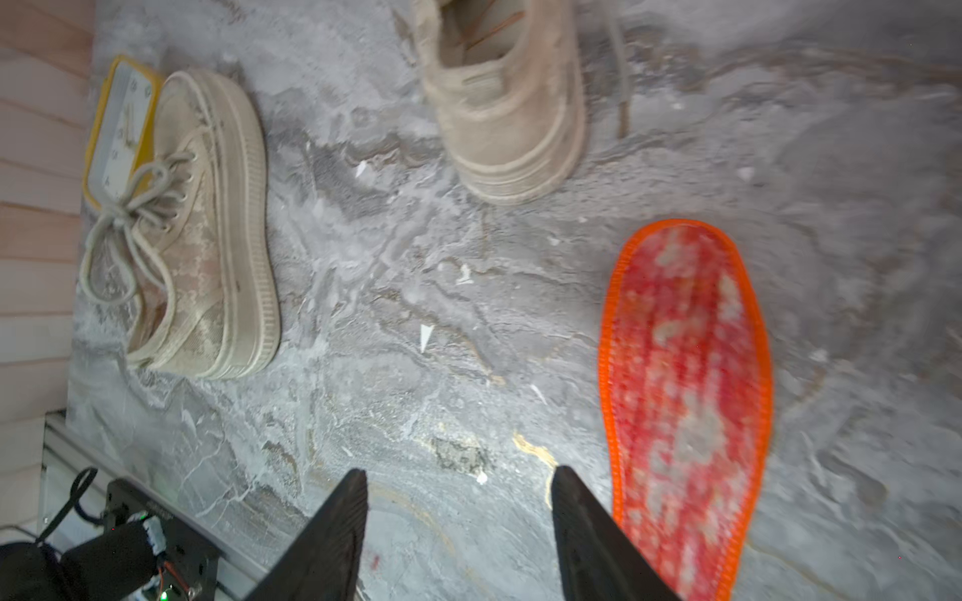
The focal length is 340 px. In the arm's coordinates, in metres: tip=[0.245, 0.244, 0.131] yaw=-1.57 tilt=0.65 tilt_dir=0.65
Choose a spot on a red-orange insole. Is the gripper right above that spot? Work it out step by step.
Red-orange insole: pixel (683, 353)
Going straight down, the gripper lands at: (546, 393)
Gap right in the image ~ 0.070 m
Gap up in the image ~ 0.028 m
Image right, in the arm's axes = (cos(yaw), sin(yaw)) = (cos(-1.57), sin(-1.57)) = (0.001, -1.000)
Image up, in the arm's axes = (-sin(yaw), cos(yaw)) = (1.000, 0.001)
Move = gap right * image right + gap up * image up = 0.070 * (0.001, -1.000) + 0.028 * (1.000, 0.001) = (0.028, -0.070) m
Goal = tip + move = (0.245, 0.244) + (0.028, -0.070) = (0.273, 0.174) m
Length of the move = sqrt(0.028**2 + (-0.070)**2) = 0.075 m
Lined up (within 0.02 m)? 0.075 >= 0.02, so no
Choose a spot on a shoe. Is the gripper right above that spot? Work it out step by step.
Shoe: pixel (182, 236)
Going straight down, the gripper lands at: (546, 393)
Gap right in the image ~ -0.255 m
Gap up in the image ~ 0.095 m
Image right, in the arm's axes = (cos(yaw), sin(yaw)) = (cos(-1.57), sin(-1.57)) = (0.001, -1.000)
Image up, in the arm's axes = (-sin(yaw), cos(yaw)) = (1.000, 0.001)
Move = gap right * image right + gap up * image up = -0.255 * (0.001, -1.000) + 0.095 * (1.000, 0.001) = (0.095, 0.255) m
Goal = tip + move = (0.245, 0.244) + (0.095, 0.255) = (0.340, 0.499) m
Length of the move = sqrt(0.095**2 + 0.255**2) = 0.272 m
Lined up (within 0.02 m)? 0.272 >= 0.02, so no
